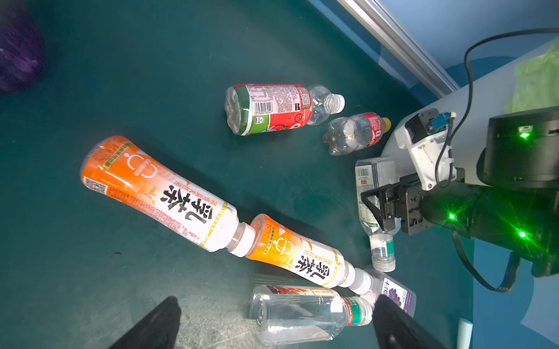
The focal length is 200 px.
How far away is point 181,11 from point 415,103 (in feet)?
1.857

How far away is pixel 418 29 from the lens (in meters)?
0.385

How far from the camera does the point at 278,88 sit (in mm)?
271

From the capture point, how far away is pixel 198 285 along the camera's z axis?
257mm

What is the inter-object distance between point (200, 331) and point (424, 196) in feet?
1.100

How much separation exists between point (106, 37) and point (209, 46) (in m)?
0.123

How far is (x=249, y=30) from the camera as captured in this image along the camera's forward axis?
0.325 m

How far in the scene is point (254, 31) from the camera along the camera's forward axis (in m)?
0.329

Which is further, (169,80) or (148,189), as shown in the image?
(169,80)

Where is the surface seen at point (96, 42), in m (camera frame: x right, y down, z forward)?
(-0.215, -0.165, 0.234)

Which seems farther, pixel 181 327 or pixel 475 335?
pixel 475 335

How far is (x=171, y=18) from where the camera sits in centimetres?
27.3

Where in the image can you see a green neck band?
[356,311]

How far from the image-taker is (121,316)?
22.0 cm

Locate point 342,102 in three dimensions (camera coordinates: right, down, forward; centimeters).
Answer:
(11.9, -14.5, 34.9)

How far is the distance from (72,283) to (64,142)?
5.60 inches

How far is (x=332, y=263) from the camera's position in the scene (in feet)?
0.937

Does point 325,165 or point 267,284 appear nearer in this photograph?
point 267,284
